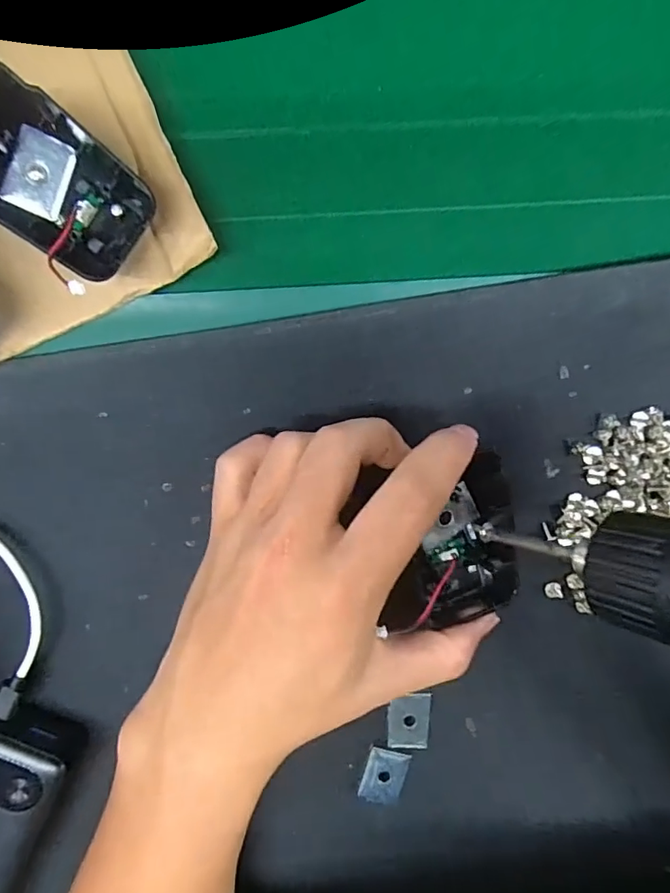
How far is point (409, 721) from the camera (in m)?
0.238
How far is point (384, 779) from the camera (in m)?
0.239
